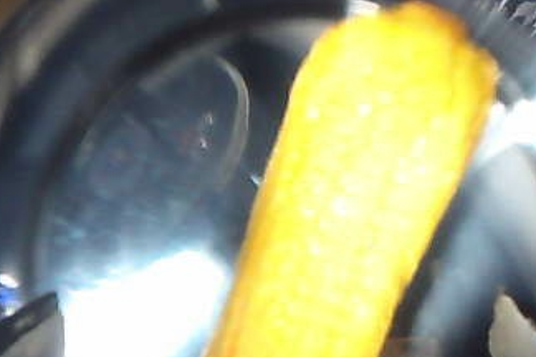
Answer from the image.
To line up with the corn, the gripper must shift right.
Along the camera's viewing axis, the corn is 13.2 cm out.
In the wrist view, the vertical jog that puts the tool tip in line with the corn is 0.8 cm up.
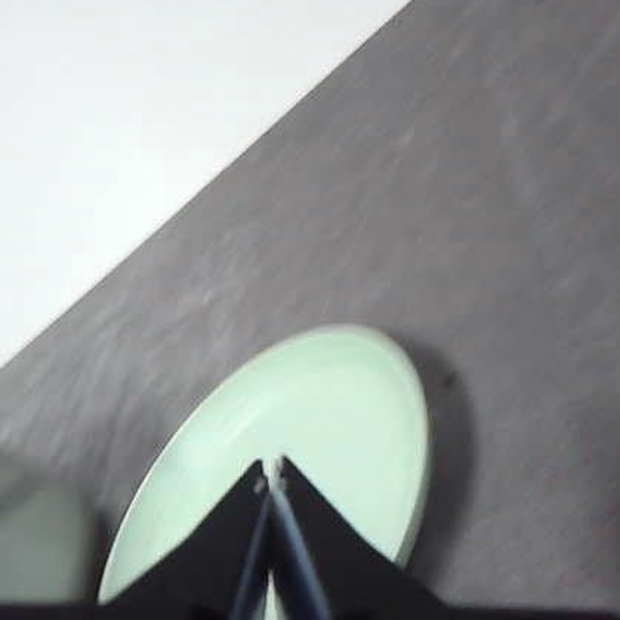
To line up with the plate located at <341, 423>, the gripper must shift right.
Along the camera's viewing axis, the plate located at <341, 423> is 32.7 cm out.
